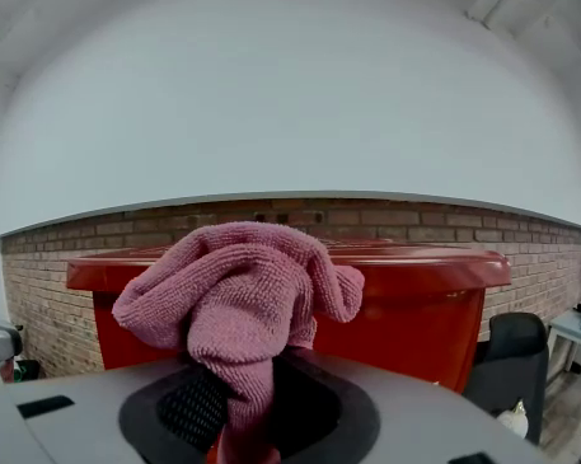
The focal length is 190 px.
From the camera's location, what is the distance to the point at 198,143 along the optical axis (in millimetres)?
506

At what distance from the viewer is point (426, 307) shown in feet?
0.389

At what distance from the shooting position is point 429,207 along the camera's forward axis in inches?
25.53

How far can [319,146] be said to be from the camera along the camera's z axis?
534 millimetres

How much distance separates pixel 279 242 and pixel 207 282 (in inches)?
1.35

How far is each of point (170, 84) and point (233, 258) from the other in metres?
0.781

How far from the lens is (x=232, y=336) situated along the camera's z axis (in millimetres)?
64

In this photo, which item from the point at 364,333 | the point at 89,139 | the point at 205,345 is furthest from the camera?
the point at 89,139

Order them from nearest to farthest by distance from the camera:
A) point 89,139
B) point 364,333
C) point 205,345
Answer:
point 205,345
point 364,333
point 89,139

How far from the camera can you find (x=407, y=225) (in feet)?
2.106

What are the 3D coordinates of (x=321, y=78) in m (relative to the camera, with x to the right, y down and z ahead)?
(0.115, -0.498, 0.546)

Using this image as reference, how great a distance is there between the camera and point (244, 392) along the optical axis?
6.3cm

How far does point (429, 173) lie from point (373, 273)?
2.051ft

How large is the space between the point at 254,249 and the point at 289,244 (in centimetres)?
1.5

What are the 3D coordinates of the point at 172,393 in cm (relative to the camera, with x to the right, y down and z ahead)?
(-3.8, 5.6, 4.5)

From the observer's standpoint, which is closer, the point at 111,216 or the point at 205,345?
the point at 205,345

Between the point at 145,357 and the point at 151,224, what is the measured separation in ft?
2.169

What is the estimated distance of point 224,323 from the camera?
65mm

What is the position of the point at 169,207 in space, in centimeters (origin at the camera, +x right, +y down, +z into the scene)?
(-44.0, -9.6, 61.7)

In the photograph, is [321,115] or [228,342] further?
[321,115]

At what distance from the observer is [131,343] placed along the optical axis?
0.325 feet

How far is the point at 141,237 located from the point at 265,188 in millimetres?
522

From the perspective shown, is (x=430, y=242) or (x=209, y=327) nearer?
(x=209, y=327)
